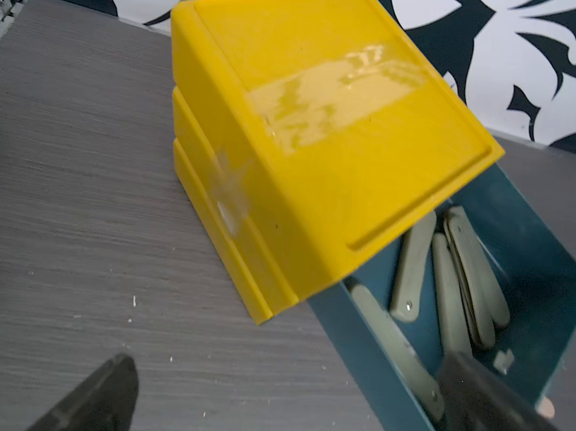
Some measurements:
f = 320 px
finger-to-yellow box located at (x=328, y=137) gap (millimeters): 141
